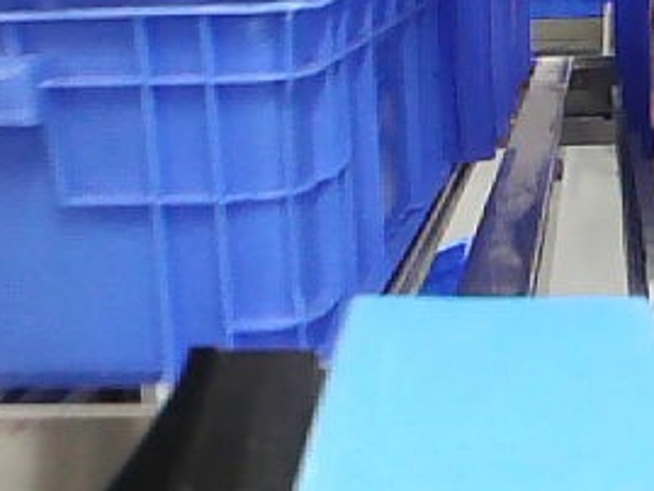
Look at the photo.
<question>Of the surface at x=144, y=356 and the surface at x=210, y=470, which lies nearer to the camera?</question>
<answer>The surface at x=210, y=470</answer>
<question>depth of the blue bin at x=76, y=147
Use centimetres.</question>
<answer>Roughly 49.6 cm</answer>
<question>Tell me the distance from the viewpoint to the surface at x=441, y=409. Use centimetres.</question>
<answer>Roughly 9.8 cm</answer>
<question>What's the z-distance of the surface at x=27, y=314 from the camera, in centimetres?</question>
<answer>Roughly 53.4 cm</answer>
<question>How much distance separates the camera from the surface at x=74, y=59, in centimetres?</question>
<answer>Roughly 48.5 cm</answer>
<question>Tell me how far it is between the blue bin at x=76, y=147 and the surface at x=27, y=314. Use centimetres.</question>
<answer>Roughly 8.1 cm</answer>
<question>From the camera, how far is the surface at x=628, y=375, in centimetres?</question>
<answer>Roughly 10.3 cm</answer>
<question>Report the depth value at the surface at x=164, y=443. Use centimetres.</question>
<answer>Roughly 10.0 cm</answer>
